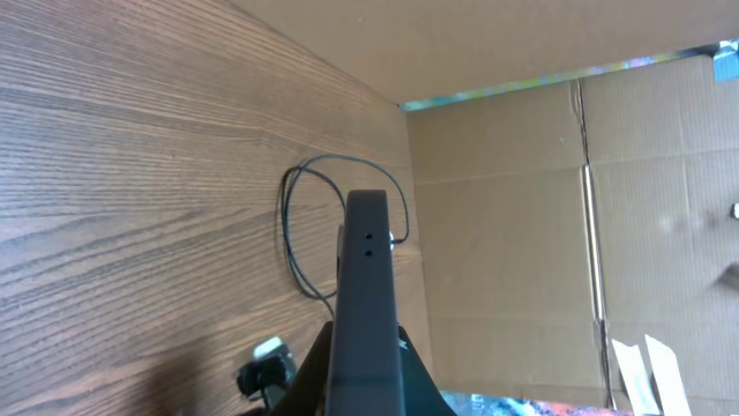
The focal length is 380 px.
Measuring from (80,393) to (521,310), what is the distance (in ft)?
3.087

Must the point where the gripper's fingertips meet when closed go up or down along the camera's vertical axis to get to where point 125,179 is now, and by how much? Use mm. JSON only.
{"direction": "up", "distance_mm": 59}

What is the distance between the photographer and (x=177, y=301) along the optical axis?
354 mm

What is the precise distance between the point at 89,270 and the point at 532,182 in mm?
924

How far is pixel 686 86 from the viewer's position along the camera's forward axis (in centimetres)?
81.1

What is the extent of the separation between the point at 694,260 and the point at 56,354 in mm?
1091

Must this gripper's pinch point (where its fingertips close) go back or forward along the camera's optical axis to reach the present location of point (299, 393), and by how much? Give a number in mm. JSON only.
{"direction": "back", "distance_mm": 35}

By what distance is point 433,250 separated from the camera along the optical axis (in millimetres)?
1068

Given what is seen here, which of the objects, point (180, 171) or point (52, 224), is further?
point (180, 171)

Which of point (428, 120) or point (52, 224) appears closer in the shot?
point (52, 224)

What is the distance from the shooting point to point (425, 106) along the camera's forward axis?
3.464 ft

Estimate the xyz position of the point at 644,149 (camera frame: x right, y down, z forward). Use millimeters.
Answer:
(626, -135, 848)

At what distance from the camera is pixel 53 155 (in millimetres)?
273

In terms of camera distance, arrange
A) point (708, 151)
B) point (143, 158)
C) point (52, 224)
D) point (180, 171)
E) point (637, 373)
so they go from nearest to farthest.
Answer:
point (52, 224) → point (143, 158) → point (180, 171) → point (708, 151) → point (637, 373)

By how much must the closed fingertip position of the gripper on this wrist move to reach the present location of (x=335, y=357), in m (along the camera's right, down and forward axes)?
(-0.006, -0.005, -0.024)

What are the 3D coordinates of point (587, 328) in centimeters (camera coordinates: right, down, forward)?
(53.3, 29.5, 91.6)

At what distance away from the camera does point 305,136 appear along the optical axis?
587 millimetres

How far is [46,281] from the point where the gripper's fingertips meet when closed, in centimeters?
28.3

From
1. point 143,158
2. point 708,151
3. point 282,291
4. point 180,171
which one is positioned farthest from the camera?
point 708,151

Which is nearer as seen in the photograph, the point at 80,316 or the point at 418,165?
the point at 80,316

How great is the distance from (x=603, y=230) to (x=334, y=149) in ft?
2.225

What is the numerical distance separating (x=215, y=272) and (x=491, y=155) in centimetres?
79.3

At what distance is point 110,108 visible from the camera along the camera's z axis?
314mm

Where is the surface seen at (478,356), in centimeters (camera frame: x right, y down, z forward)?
(29.8, 40.7, 103.0)

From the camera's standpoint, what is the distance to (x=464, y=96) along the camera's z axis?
39.24 inches

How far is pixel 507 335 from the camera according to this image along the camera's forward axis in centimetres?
99.6

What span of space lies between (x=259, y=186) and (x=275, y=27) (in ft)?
0.780
